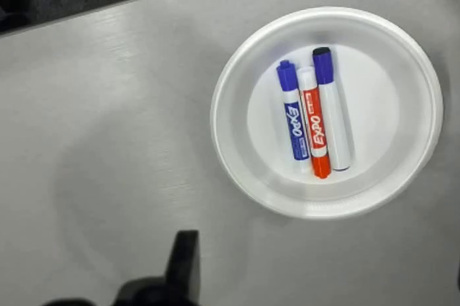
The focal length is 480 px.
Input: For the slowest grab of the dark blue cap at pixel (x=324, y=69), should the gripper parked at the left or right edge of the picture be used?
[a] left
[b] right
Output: a
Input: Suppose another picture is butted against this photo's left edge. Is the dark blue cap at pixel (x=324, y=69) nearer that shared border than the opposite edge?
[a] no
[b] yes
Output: a
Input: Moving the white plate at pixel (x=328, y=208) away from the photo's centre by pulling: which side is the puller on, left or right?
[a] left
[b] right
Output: b
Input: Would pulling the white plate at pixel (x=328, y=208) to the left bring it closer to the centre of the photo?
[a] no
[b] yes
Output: b
